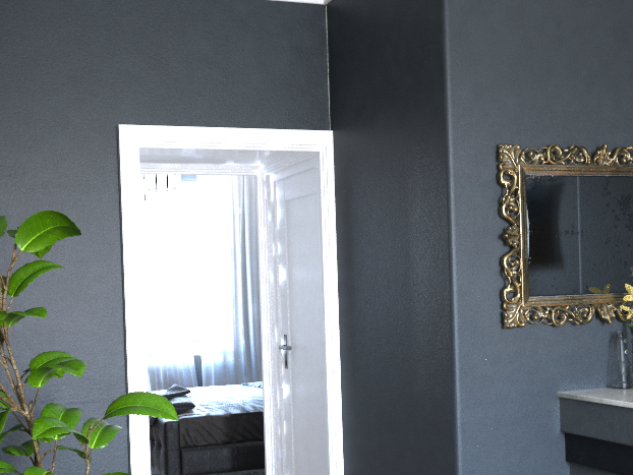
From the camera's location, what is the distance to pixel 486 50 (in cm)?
390

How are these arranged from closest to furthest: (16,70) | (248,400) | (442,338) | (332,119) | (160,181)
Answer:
(442,338)
(16,70)
(332,119)
(248,400)
(160,181)

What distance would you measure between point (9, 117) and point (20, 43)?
14.0 inches

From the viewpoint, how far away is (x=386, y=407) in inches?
169

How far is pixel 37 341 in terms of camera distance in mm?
4159

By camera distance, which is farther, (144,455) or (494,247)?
(144,455)

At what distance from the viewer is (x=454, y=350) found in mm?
3757

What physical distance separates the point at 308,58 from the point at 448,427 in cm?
211

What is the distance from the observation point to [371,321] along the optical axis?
174 inches

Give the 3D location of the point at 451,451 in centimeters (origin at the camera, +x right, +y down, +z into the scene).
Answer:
(56, 89, 377)

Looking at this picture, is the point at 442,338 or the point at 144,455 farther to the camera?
the point at 144,455

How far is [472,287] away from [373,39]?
1341mm

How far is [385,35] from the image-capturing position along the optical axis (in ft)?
14.1

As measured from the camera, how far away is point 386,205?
4.29 m

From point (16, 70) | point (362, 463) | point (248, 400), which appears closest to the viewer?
point (16, 70)

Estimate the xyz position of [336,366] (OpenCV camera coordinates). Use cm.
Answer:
(10, 68, 474)

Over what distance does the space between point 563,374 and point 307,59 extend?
2076 millimetres

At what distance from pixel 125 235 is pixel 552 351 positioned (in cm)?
204

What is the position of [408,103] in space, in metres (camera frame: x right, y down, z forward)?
(0.40, -0.59, 4.09)

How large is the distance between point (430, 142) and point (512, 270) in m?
0.64

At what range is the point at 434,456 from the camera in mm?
3898

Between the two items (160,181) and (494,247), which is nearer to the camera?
(494,247)

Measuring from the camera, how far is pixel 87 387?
13.9 ft
